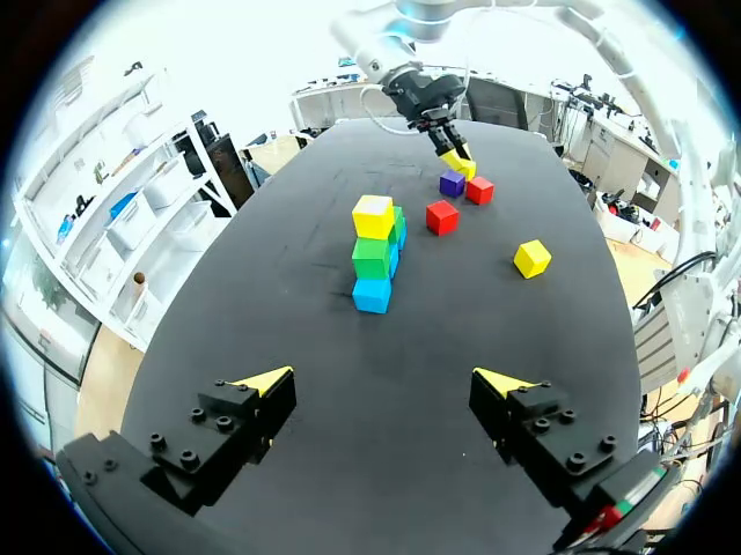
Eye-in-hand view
Question: To make the yellow cube at pixel x=530, y=259's bounding box enclose the green cube at pixel x=372, y=253 as well, do you extend it on the right or left side?
Answer: left

Question: In a camera frame with z pointing forward, is the z-offset from the green cube at pixel x=372, y=253 to the purple cube at pixel x=452, y=179 negative or positive?
Answer: positive

Question: Which is horizontally closer to the image's right edge, the yellow cube at pixel x=530, y=259 or the green cube at pixel x=372, y=253?
Answer: the yellow cube

Question: Suppose a depth sensor's output is colored so far things are bright and near things are dark. Which of the green cube at pixel x=372, y=253 or the purple cube at pixel x=452, y=179 shows up brighter?
Answer: the purple cube

